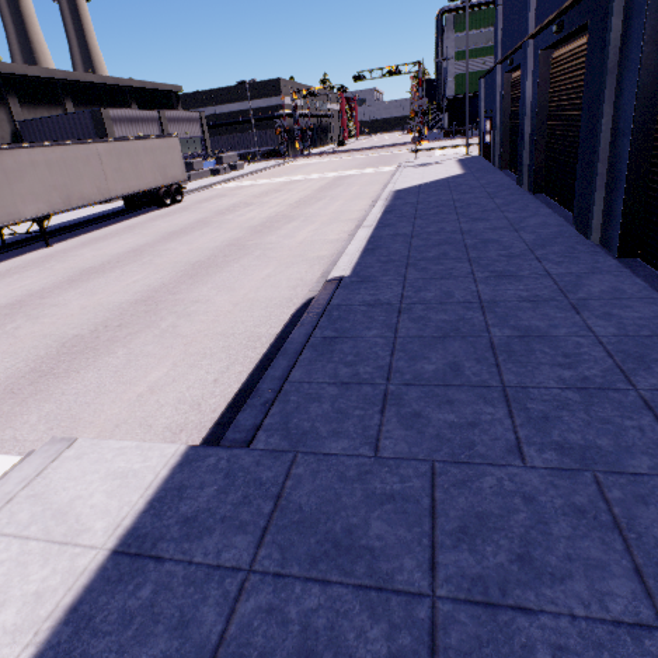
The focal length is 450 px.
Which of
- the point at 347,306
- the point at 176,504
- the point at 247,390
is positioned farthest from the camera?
the point at 347,306

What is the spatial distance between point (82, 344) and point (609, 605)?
8.20m

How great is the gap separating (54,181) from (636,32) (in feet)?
64.3

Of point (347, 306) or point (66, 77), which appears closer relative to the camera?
point (347, 306)

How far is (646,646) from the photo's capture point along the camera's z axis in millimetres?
2609

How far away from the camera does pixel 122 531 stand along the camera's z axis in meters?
3.69

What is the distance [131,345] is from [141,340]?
0.22m

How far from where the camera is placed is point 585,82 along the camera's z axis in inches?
391

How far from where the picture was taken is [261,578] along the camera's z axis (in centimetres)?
319

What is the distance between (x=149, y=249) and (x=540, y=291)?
12751 millimetres

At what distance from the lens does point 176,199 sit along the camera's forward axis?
2658 cm

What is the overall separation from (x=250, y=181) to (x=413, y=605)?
120 ft

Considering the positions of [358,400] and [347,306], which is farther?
[347,306]

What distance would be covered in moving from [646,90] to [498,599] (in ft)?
27.7

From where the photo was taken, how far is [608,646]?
263 cm

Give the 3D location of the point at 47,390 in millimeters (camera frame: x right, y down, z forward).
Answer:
(-4180, 896, 6584)

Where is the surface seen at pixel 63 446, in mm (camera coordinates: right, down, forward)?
(-2822, 1237, 4769)

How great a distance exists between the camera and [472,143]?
1745 inches

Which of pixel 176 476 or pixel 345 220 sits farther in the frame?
pixel 345 220

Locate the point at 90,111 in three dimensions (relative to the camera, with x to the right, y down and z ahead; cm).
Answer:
(-1796, -1640, 3223)

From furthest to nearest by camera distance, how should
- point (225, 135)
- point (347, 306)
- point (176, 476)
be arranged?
point (225, 135) > point (347, 306) > point (176, 476)

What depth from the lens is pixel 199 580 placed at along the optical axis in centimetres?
322

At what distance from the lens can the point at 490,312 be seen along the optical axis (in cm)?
680
